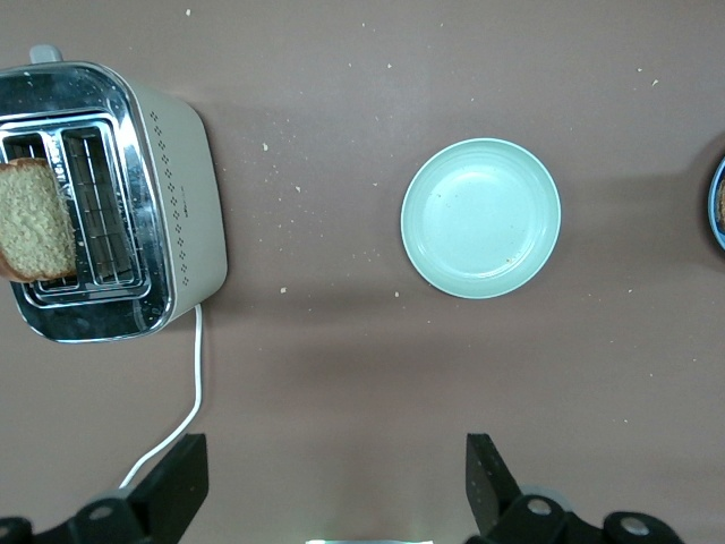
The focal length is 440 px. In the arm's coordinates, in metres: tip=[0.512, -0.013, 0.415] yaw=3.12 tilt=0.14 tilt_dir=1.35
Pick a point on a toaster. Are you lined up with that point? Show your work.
Toaster: pixel (125, 146)
Spot straight below the gripper: (367, 251)
Offset right in the picture ≈ -0.204 m
Offset up in the picture ≈ 0.125 m
Picture right, in the arm's axes = (cos(yaw), sin(yaw)) = (cos(3.12), sin(3.12)) = (-1.000, 0.022)
Picture up, in the arm's axes = (-sin(yaw), cos(yaw)) = (-0.022, -1.000)
Move = offset right · picture right + offset up · picture up = -0.204 · (-1.000, 0.022) + 0.125 · (-0.022, -1.000) = (0.201, -0.129) m
New position = tip + move = (0.512, -0.013) + (0.201, -0.129) = (0.713, -0.142) m
Length of the move = √(0.201² + (-0.129)²) = 0.239 m
Lined up (within 0.02 m)? 0.239 ≥ 0.02, so no
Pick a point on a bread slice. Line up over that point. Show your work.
Bread slice: pixel (36, 229)
Spot straight below the gripper: (367, 251)
Offset right in the picture ≈ -0.283 m
Offset up in the picture ≈ 0.056 m
Picture right, in the arm's axes = (cos(yaw), sin(yaw)) = (cos(3.12), sin(3.12)) = (-1.000, 0.022)
Picture up, in the arm's axes = (-sin(yaw), cos(yaw)) = (-0.022, -1.000)
Move = offset right · picture right + offset up · picture up = -0.283 · (-1.000, 0.022) + 0.056 · (-0.022, -1.000) = (0.282, -0.062) m
New position = tip + move = (0.512, -0.013) + (0.282, -0.062) = (0.794, -0.075) m
Length of the move = √(0.282² + (-0.062)²) = 0.289 m
Already lined up (within 0.02 m)? 0.289 ≥ 0.02, so no
